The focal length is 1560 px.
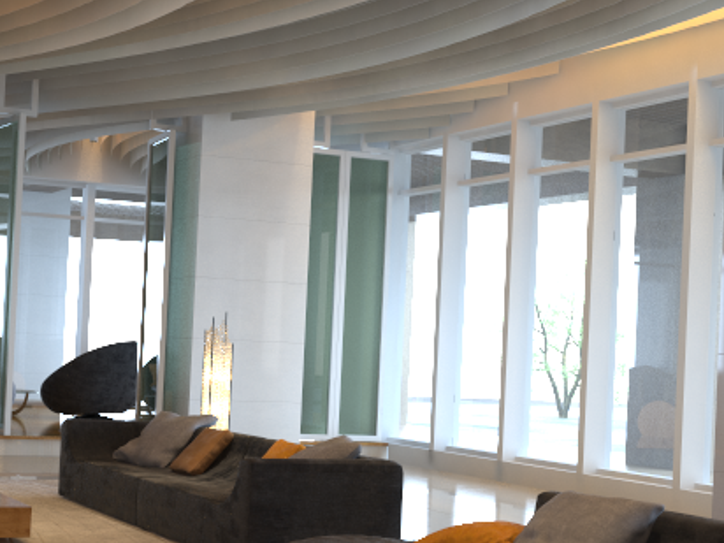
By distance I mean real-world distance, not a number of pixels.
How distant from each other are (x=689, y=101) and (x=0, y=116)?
7594 millimetres

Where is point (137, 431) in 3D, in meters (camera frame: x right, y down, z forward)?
(-1.65, 1.18, 11.45)

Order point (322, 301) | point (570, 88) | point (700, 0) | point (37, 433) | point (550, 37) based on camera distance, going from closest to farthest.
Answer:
point (700, 0)
point (550, 37)
point (570, 88)
point (37, 433)
point (322, 301)

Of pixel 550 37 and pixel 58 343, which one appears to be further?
pixel 58 343

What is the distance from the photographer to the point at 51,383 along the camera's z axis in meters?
18.8

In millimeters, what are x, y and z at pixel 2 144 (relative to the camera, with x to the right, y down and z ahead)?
(-3677, -1291, 15953)

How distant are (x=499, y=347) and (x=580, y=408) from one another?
1.90 m

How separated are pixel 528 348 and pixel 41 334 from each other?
10.1m

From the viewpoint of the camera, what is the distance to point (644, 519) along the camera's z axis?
6018mm

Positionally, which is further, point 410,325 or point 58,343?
point 58,343

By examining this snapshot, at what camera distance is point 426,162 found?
1723cm

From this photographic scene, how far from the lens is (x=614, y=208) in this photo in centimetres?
1393

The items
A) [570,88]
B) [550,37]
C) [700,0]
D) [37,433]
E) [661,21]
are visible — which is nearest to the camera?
[700,0]

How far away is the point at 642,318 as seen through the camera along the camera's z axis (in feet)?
44.1

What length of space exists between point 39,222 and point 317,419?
25.4 feet

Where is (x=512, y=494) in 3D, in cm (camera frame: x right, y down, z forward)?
(131, 195, 1355)

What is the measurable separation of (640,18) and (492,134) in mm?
5133

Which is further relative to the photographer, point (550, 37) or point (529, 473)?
point (529, 473)

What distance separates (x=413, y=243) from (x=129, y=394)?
437 centimetres

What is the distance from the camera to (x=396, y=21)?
12.0 m

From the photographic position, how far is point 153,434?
11.0 m

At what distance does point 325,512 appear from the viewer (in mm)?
8197

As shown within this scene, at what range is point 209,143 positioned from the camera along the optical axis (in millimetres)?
15996
